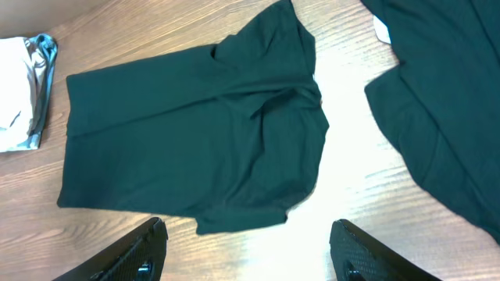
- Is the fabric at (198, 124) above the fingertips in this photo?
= yes
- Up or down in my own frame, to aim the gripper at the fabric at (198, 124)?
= down
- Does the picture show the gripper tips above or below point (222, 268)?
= above
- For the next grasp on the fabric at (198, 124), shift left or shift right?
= left
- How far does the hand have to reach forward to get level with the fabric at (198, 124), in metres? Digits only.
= 0.403
